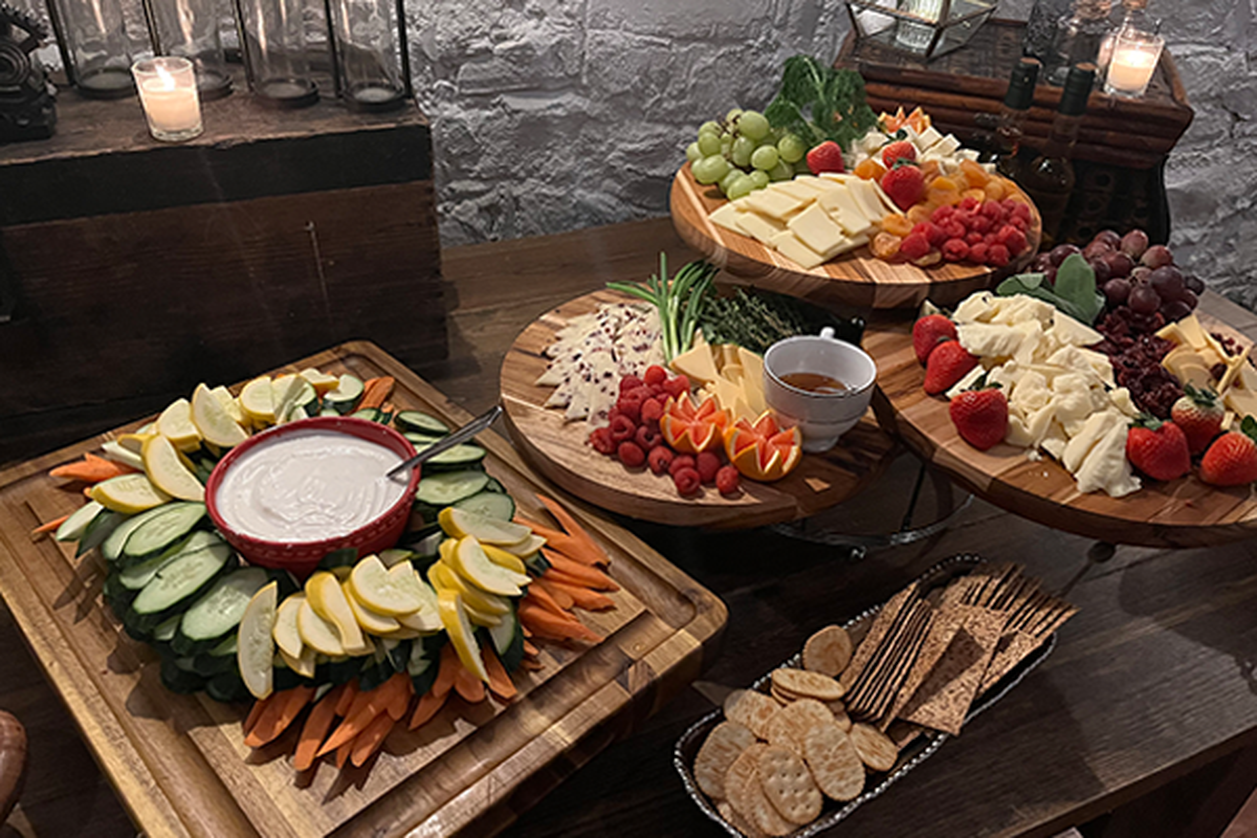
Q1. Which one is more distant from the lens: the red ceramic bowl @ column 317, row 549 or the fruit platter @ column 677, row 405?
A1. Checking the red ceramic bowl @ column 317, row 549 against the fruit platter @ column 677, row 405, the farther from the camera turns out to be the fruit platter.

Q2. Could you check if the small white bowl @ column 816, row 405 is closer to the camera than 0.8 m? Reply YES or NO.
A2. NO

Q3. Depth of the cucumber slice @ column 181, row 583 from the viewer? Use meters.
A3. The distance from the camera to the cucumber slice @ column 181, row 583 comes out to 0.947 m.

Q4. What's the camera depth reading for the round wooden serving platter @ column 652, row 489? Use meters.
A4. The camera sees the round wooden serving platter @ column 652, row 489 at a depth of 1.097 m.

